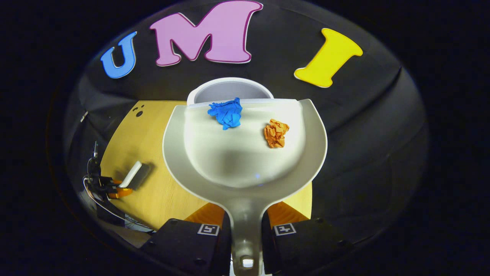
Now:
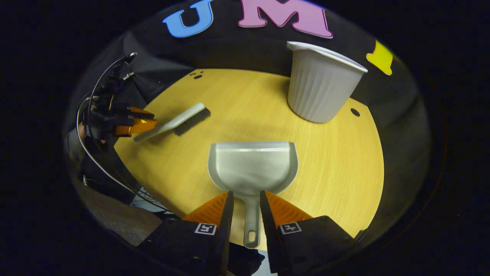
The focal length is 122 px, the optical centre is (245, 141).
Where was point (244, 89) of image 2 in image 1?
hidden
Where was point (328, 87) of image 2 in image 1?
hidden
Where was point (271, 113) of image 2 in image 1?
hidden
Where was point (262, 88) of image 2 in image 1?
hidden
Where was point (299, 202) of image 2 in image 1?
hidden
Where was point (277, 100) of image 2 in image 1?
hidden
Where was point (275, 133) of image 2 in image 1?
hidden
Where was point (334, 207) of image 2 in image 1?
hidden
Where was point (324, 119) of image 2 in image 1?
hidden
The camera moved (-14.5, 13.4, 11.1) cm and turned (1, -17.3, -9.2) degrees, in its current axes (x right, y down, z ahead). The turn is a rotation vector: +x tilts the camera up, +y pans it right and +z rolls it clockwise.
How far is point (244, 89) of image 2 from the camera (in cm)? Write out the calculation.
In image 1: hidden, so can't triangulate
Depth by eye ~ 43.4 cm
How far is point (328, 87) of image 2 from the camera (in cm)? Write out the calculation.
In image 1: hidden, so can't triangulate
Depth by eye ~ 19.5 cm
